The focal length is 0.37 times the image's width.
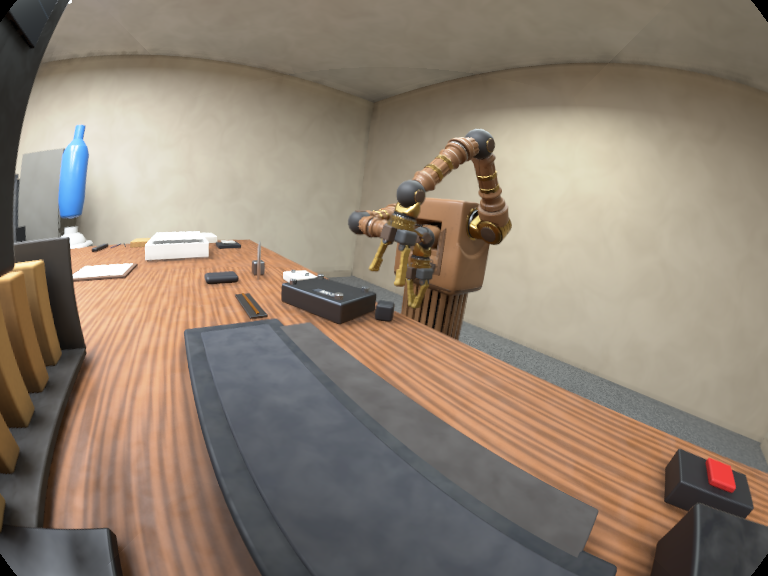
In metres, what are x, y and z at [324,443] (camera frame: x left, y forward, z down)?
(0.065, 0.271, 0.170)

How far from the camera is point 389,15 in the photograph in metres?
1.738

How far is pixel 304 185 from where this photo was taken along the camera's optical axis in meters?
3.803

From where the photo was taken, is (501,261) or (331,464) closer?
(331,464)

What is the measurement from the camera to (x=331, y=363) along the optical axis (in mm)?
454

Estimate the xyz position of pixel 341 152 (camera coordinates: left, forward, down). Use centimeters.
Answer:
(66.4, 401.7, -211.7)

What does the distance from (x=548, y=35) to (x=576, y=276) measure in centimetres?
229.7

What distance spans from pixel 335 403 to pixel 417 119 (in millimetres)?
3998

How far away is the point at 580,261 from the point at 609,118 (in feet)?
4.671

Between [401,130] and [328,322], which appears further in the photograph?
[401,130]

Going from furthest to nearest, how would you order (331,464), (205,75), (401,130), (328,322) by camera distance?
(401,130)
(205,75)
(328,322)
(331,464)

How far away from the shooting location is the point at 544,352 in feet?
8.003

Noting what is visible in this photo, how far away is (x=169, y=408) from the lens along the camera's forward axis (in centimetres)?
29.9

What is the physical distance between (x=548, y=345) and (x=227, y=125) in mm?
4520

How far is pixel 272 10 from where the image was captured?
1.575 m

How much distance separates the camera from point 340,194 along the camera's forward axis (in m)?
4.234

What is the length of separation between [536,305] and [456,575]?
9.102 feet

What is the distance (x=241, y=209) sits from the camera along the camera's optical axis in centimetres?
330.9

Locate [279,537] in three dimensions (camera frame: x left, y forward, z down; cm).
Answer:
(8.5, 15.4, 20.3)

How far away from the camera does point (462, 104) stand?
9.369 ft

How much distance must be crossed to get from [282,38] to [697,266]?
4581 mm

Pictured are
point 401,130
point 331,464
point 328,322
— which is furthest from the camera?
point 401,130
